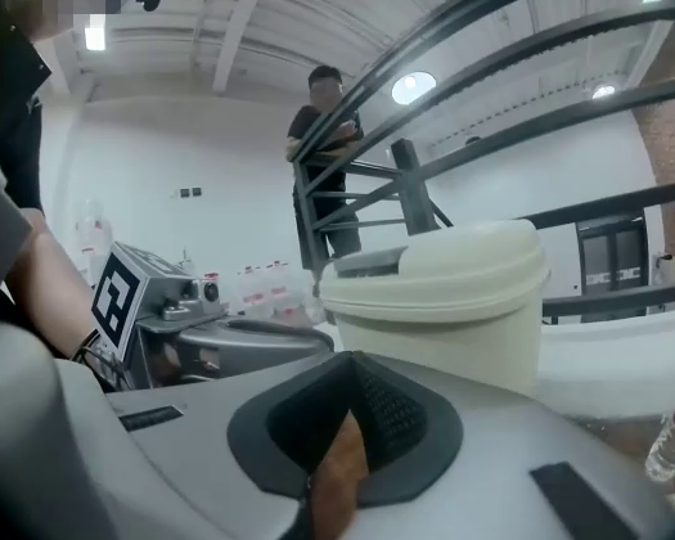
Input: Pick the nearer of the bin at (436, 297) and pixel (256, 241).
Output: the bin at (436, 297)
Input: Pick the nearer of pixel (274, 217) and pixel (203, 242).
Output: pixel (203, 242)
Input: Pick the nearer of pixel (409, 95) and pixel (270, 162).
Output: pixel (409, 95)
